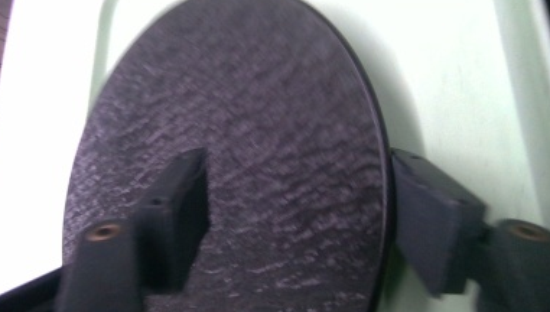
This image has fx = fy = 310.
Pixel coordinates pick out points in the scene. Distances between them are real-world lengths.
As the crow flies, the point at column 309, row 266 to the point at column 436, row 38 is 9.3 cm.
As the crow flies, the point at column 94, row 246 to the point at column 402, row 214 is 7.5 cm.
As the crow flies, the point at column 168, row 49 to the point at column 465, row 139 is 15.2 cm.
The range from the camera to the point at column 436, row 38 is 11.6 cm.
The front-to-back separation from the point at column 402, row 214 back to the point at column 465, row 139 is 2.1 cm.
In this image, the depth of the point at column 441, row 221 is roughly 6.9 cm.
